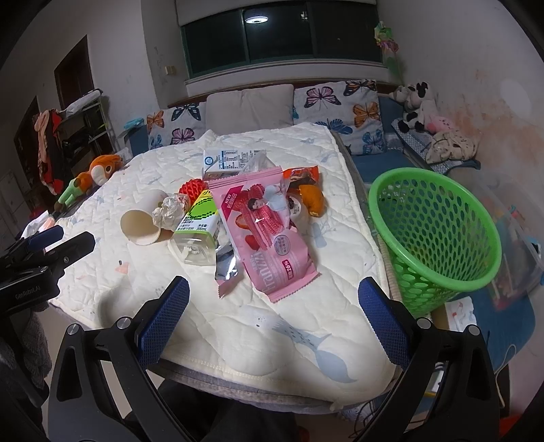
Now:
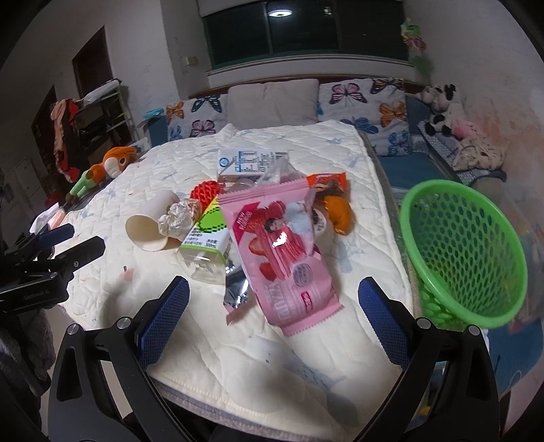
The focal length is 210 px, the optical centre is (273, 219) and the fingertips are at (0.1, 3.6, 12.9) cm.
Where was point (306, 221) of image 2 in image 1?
[282, 200]
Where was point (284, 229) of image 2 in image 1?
[264, 207]
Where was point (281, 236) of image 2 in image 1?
[262, 213]
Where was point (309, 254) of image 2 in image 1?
[286, 227]
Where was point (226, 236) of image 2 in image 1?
[215, 221]
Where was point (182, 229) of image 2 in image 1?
[175, 219]
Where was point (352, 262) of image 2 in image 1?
[326, 239]
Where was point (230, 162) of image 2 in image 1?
[214, 160]
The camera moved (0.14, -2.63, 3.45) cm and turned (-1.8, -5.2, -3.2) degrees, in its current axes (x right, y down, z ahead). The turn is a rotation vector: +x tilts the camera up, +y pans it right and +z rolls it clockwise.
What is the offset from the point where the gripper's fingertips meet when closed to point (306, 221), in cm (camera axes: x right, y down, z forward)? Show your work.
Match in image 1: (282, 200)
Lens distortion: small
Without the rotation = (282, 200) rotated by (1.8, 5.2, 3.2) degrees = (303, 194)
Shift in y = 194 - 221 = -27 px
Pixels from centre = 194 - 219 = -25 px
Depth = (focal length * move down - pixels from centre * move ahead) / shift = (210 * (-2.63) - (-25) * 3.45) / (-27) = (-552.3 - (-86.25)) / (-27) = -466.05 / (-27) = 17.3 cm
Right of the camera = (x - centre x) * depth / focal length = (306 - 273) * 17.3 / 210 = 2.7 cm
Down from the camera = (y - centre y) * depth / focal length = (221 - 219) * 17.3 / 210 = 0.2 cm
From the fingertips = (right, down, depth) - fingertips = (2.7, 0.2, 17.3) - (0.1, 3.6, 12.9) = (2.6, -3.4, 4.4) cm
Is that point where the fingertips would close? no
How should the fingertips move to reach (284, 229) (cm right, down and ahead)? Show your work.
Match in image 1: (264, 207)
Lens distortion: small
Without the rotation = (264, 207) rotated by (1.8, 5.2, 3.2) degrees = (284, 200)
Shift in y = 200 - 229 = -29 px
Pixels from centre = 200 - 219 = -19 px
Depth = (focal length * move down - pixels from centre * move ahead) / shift = (210 * (-2.63) - (-19) * 3.45) / (-29) = (-552.3 - (-65.55)) / (-29) = -486.75 / (-29) = 16.8 cm
Right of the camera = (x - centre x) * depth / focal length = (284 - 273) * 16.8 / 210 = 0.9 cm
Down from the camera = (y - centre y) * depth / focal length = (229 - 219) * 16.8 / 210 = 0.8 cm
From the fingertips = (right, down, depth) - fingertips = (0.9, 0.8, 16.8) - (0.1, 3.6, 12.9) = (0.8, -2.8, 3.9) cm
Is that point where the fingertips would close? no
